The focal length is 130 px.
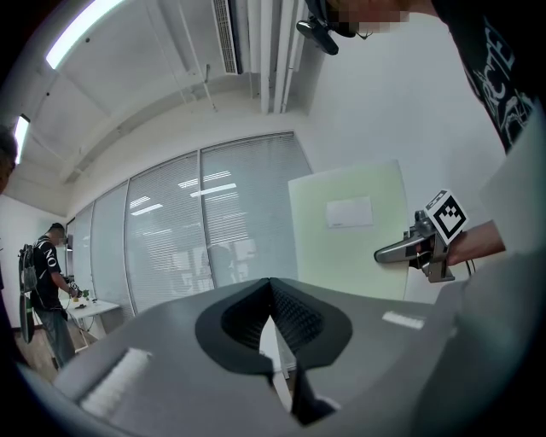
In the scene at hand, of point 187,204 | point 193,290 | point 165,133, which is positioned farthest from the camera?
point 165,133

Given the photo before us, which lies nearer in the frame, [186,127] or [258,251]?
[258,251]

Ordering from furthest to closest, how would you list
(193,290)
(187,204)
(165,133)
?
(165,133), (187,204), (193,290)

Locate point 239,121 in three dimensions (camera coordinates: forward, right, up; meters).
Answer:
(1.314, -0.403, 1.155)

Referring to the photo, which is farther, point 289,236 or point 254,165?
point 254,165

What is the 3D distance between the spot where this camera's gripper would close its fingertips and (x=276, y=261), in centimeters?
94.8

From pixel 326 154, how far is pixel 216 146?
1.192 metres

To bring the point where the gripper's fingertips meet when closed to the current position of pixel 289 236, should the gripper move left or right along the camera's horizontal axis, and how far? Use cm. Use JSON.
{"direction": "right", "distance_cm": 13.1}

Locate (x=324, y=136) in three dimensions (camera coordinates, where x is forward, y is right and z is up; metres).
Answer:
(1.251, 0.580, 0.905)

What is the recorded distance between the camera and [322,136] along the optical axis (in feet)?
4.223

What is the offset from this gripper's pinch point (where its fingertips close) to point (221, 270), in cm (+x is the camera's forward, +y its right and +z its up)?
(86.8, -43.3, -38.9)

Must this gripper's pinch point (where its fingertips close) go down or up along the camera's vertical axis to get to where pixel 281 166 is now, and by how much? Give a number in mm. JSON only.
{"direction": "up", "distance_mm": 559}

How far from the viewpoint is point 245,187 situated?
3.757 feet

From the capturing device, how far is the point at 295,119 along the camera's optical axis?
53.75 inches

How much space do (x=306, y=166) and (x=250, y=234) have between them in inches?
33.41

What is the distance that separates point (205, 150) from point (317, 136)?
1.283 m

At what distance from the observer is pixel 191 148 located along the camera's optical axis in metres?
1.206

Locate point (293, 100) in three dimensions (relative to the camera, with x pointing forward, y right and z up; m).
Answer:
(1.471, 0.305, 1.700)

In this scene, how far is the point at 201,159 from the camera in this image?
1.206 meters

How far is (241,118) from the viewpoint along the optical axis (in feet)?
4.360

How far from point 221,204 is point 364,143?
1.317 metres

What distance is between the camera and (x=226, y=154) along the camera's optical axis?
122.4 centimetres

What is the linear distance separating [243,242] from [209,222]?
1.174ft

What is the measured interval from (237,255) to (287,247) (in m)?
0.411

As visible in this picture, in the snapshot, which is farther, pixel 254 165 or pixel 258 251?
pixel 254 165

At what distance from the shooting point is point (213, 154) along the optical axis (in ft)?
4.017

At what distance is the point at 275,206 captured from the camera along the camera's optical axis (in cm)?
111.1
